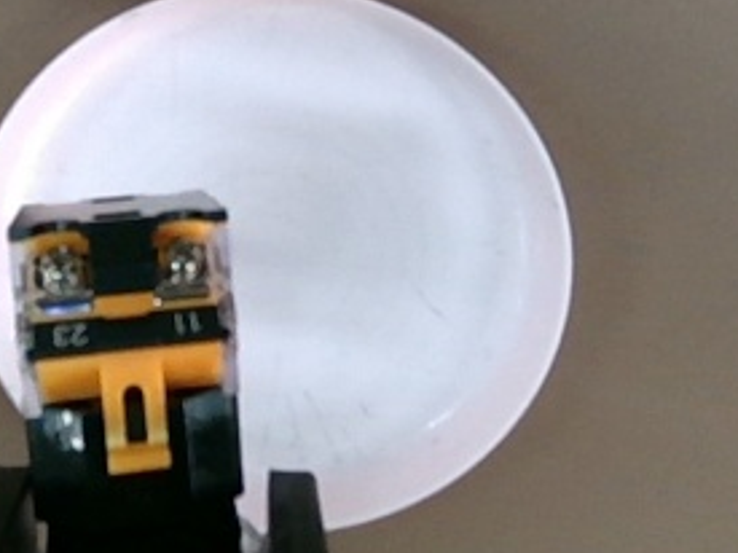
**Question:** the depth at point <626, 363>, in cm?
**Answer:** 35.1cm

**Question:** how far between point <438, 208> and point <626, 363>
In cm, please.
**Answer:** 8.3cm

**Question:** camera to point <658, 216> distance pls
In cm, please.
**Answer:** 33.0cm

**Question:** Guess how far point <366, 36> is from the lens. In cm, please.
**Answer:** 29.4cm

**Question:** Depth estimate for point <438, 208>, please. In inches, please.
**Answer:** 12.6in

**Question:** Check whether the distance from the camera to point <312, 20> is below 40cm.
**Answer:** Yes

